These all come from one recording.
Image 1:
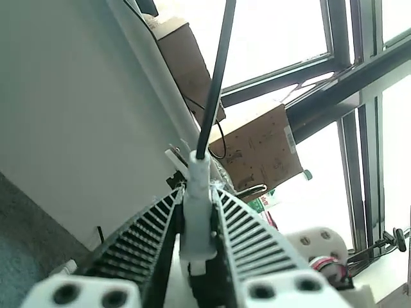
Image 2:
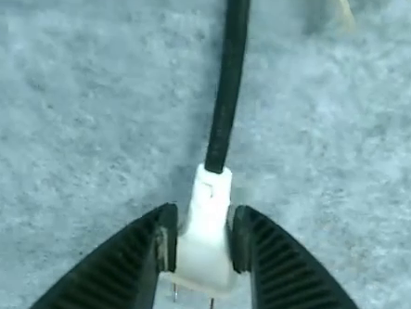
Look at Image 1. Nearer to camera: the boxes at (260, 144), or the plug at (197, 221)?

The plug

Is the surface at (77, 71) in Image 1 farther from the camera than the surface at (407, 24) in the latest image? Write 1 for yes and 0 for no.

1

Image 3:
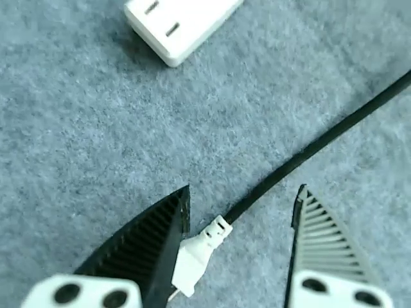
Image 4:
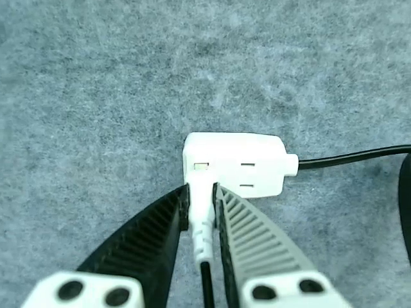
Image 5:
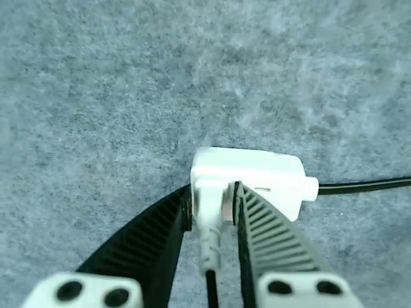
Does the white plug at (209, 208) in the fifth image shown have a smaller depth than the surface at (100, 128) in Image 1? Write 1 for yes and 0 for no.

1

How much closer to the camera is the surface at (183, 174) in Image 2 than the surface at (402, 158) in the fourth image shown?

0.028 m

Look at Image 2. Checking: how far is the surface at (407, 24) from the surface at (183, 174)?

Approx. 0.077 m

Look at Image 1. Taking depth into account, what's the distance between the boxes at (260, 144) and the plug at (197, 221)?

Approx. 0.481 m

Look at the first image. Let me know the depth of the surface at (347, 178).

Approx. 1.064 m

